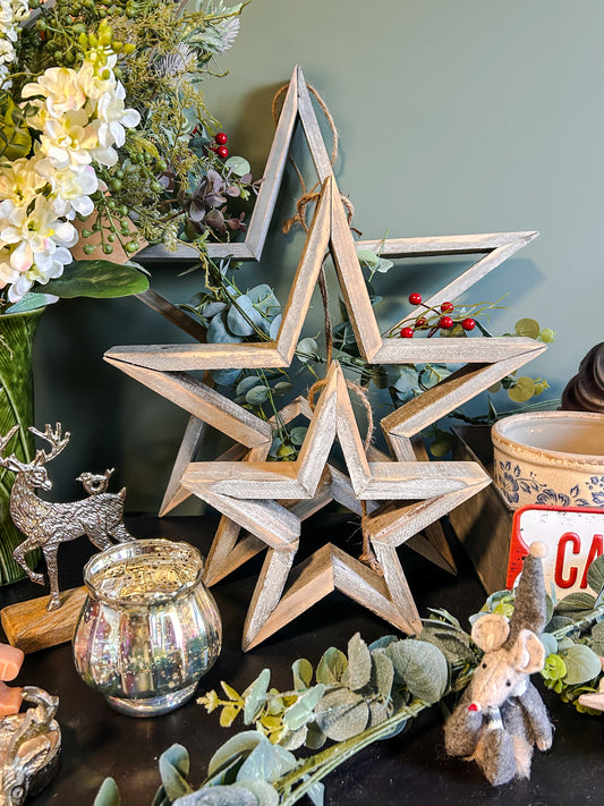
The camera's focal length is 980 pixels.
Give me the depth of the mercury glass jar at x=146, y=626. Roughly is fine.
Roughly 58 cm from the viewpoint.
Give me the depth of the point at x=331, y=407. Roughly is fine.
Roughly 63 cm from the viewpoint.
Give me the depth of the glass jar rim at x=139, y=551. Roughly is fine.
Roughly 64 cm from the viewpoint.
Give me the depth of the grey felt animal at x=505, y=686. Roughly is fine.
Roughly 54 cm from the viewpoint.
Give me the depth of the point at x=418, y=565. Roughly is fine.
Roughly 78 cm from the viewpoint.
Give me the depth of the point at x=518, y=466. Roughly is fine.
Roughly 68 cm from the viewpoint.
